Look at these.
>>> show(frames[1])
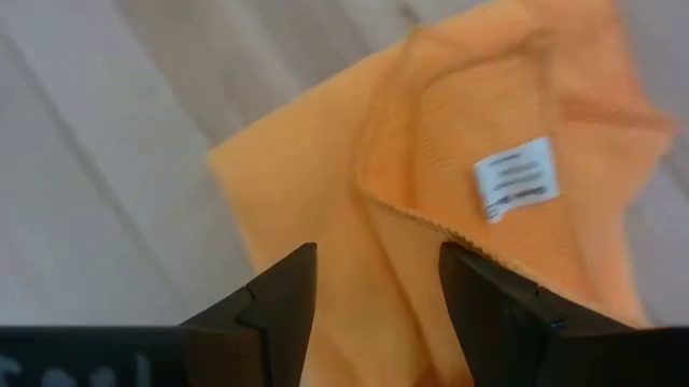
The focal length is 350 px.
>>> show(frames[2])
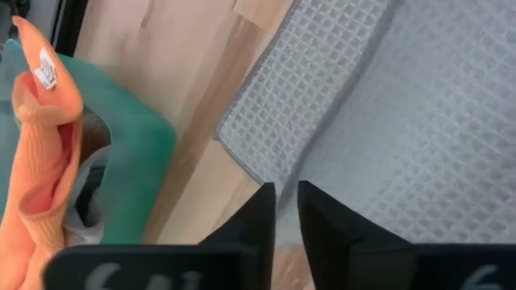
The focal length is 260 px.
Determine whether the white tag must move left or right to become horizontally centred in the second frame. right
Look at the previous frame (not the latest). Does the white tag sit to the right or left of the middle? right
